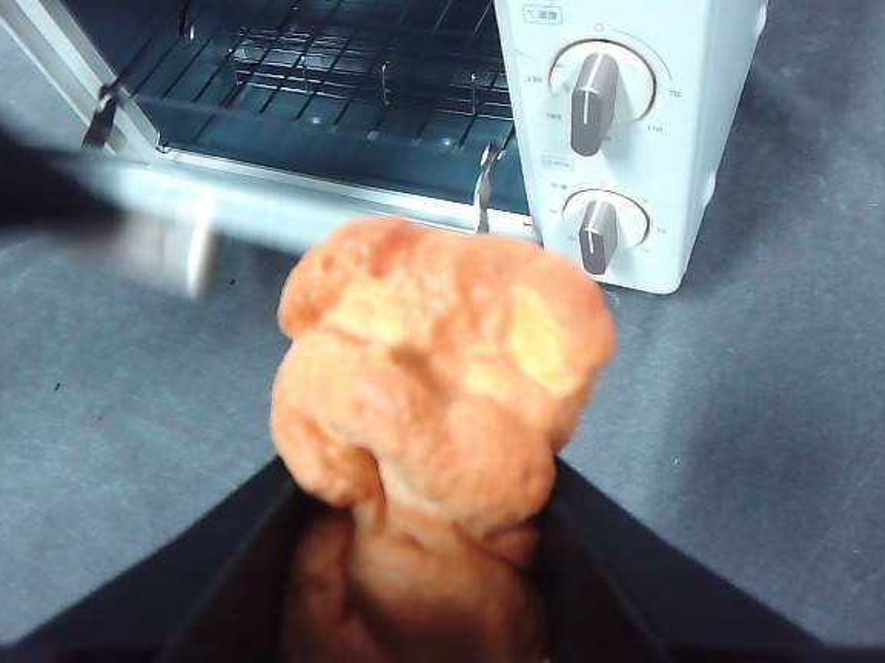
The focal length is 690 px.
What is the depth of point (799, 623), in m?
0.272
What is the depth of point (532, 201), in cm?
31.5
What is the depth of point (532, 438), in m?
0.095
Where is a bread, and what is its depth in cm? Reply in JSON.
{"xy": [449, 352], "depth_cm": 9.8}
